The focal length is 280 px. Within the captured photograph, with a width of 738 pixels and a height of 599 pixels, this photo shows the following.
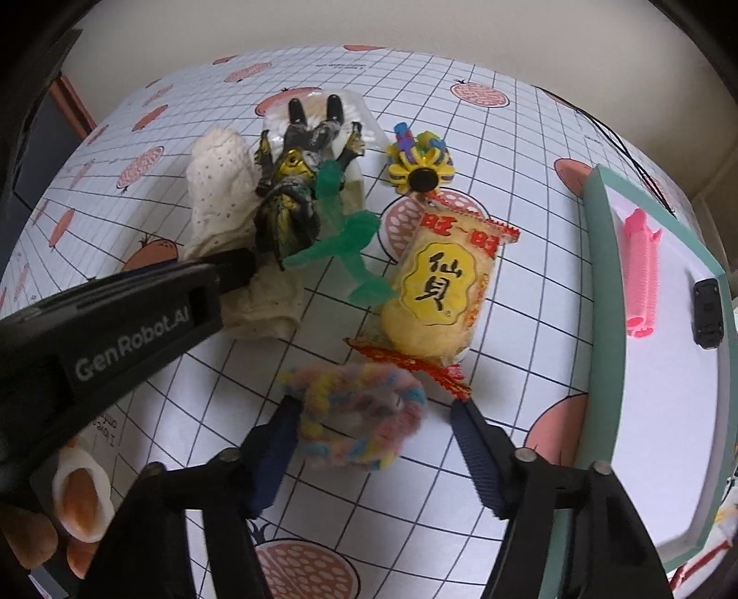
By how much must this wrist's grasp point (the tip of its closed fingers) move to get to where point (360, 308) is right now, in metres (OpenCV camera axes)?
(-0.008, -0.045, 0.010)

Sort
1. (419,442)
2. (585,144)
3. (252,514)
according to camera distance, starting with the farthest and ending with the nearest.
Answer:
(585,144), (419,442), (252,514)

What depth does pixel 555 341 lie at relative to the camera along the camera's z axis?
0.435 ft

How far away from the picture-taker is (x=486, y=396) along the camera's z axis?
4.92 inches

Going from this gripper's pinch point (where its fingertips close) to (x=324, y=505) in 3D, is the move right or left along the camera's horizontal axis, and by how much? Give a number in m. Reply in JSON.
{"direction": "left", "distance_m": 0.024}

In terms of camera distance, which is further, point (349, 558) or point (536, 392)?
point (536, 392)

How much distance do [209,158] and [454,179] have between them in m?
0.15

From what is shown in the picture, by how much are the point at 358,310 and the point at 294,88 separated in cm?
27.4

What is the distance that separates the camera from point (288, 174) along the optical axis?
10.6 cm

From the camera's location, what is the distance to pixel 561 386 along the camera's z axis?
125 millimetres

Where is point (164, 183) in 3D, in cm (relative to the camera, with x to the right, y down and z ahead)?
(-18.8, -12.7, 17.9)

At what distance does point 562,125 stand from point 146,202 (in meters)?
0.43

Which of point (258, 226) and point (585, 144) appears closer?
point (258, 226)

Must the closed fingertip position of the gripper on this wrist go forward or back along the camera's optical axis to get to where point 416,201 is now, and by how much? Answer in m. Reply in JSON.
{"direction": "forward", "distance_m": 0.031}

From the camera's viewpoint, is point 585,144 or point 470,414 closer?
point 470,414

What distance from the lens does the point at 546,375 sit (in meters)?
0.13

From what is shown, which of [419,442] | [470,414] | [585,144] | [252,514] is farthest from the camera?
[585,144]

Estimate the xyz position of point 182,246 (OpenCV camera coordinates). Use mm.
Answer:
(-130, -53, 155)

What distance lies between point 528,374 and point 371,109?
240 mm

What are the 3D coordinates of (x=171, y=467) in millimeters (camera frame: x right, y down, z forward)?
(-112, 79, 113)

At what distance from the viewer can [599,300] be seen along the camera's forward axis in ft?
0.43

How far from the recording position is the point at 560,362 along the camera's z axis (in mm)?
129

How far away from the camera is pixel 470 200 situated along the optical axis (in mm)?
161

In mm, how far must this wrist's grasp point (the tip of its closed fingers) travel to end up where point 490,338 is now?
65

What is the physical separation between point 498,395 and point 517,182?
5.96 inches

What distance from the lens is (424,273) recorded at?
11.6 cm

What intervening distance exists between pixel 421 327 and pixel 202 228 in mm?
102
